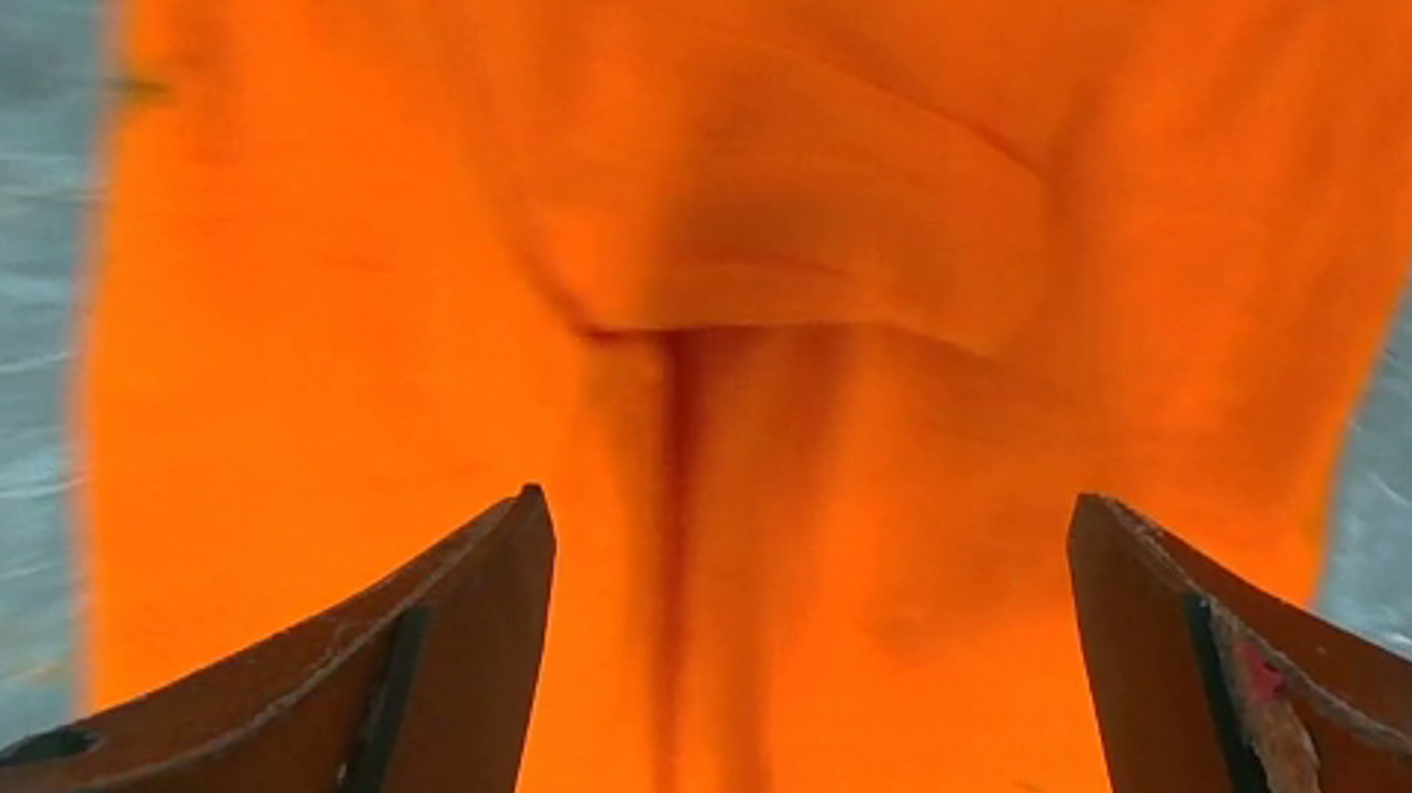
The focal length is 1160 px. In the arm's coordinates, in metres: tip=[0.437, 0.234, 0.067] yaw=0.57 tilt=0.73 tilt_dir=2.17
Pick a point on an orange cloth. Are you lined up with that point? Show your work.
Orange cloth: pixel (812, 110)
Going straight down, the gripper lands at: (816, 462)
Offset right in the image ≈ 0.000 m
Offset up in the image ≈ 0.054 m
Image right, in the arm's axes = (cos(yaw), sin(yaw)) = (cos(0.57), sin(0.57)) = (0.842, 0.540)
Image up, in the arm's axes = (-sin(yaw), cos(yaw)) = (-0.540, 0.842)
Move = offset right × image right + offset up × image up = 0.000 × (0.842, 0.540) + 0.054 × (-0.540, 0.842) = (-0.029, 0.045) m
Target = tip + move = (0.437, 0.234) + (-0.029, 0.045) = (0.408, 0.279) m
Distance to move = √((-0.029)² + 0.045²) = 0.054 m
Lined up (within 0.02 m)? 0.054 ≥ 0.02, so no
